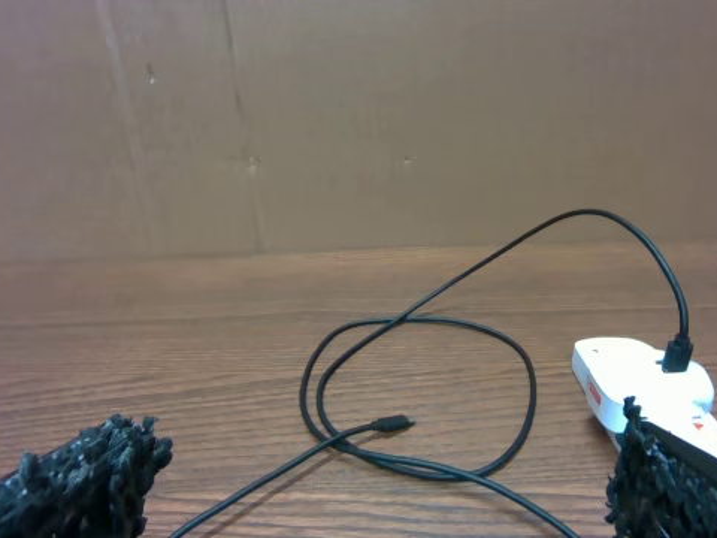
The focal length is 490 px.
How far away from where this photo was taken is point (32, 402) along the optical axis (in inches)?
16.09

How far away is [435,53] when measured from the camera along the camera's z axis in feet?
1.750

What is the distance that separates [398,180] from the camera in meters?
0.597

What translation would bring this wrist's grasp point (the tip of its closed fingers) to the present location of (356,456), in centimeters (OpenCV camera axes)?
(-0.7, 9.2, 23.3)

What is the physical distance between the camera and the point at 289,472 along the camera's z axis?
1.051 feet

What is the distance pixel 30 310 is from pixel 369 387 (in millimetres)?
411

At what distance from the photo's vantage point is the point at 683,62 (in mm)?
510

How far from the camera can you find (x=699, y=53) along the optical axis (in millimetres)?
505

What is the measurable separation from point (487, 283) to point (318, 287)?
0.617ft

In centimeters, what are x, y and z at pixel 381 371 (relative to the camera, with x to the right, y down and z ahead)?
(2.0, 8.5, 40.5)

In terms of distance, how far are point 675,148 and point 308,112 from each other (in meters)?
0.438

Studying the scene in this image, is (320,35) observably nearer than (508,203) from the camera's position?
Yes

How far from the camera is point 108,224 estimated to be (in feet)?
2.155

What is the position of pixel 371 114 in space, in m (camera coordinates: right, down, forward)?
(0.016, -0.181, 0.568)

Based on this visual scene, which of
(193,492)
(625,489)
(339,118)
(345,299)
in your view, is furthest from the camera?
(339,118)

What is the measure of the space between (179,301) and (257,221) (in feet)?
0.481

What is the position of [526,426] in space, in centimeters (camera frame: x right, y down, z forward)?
(11.8, 11.1, 33.3)

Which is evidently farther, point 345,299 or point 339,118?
point 339,118

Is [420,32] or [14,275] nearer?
[420,32]

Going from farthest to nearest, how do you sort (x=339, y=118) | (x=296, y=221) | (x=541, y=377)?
1. (x=296, y=221)
2. (x=339, y=118)
3. (x=541, y=377)

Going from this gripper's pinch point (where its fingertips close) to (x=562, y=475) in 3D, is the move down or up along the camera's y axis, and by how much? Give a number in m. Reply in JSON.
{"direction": "down", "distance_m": 0.096}

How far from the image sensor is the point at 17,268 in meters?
0.671

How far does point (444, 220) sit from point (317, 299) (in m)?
0.199

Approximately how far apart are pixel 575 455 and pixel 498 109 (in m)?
0.391

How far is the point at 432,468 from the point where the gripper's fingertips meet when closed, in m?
0.233

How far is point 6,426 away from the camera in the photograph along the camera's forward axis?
38.7 centimetres

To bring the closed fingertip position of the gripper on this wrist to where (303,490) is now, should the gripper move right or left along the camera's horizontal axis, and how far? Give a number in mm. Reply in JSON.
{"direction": "left", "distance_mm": 40}
